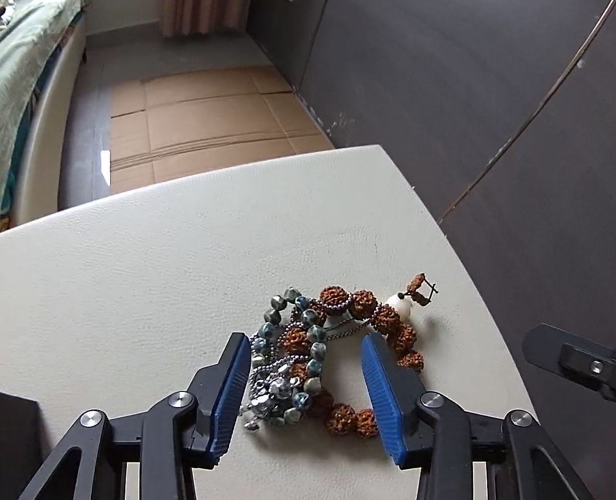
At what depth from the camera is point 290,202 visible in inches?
9.22

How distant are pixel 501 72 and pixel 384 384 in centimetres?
60.1

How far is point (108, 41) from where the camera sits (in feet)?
3.370

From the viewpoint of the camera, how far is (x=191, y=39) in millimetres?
1194

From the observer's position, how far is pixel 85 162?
711 millimetres

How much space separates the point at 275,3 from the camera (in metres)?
1.012

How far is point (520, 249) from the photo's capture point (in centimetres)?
49.8

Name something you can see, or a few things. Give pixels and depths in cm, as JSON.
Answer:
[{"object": "white bead", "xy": [400, 302], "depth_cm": 19.5}]

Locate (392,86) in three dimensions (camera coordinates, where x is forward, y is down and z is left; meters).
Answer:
(0.678, -0.407, -0.210)

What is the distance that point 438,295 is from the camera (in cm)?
22.3

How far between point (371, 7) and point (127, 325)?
87.6cm

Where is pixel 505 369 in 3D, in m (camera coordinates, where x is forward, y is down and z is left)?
(0.202, 0.095, -0.161)

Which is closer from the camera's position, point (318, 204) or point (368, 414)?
point (368, 414)

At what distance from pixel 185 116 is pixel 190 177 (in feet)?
2.724

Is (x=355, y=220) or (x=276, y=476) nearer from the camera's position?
(x=276, y=476)

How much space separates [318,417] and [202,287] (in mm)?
104

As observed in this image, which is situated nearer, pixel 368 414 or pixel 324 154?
pixel 368 414

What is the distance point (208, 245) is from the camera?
0.200 m
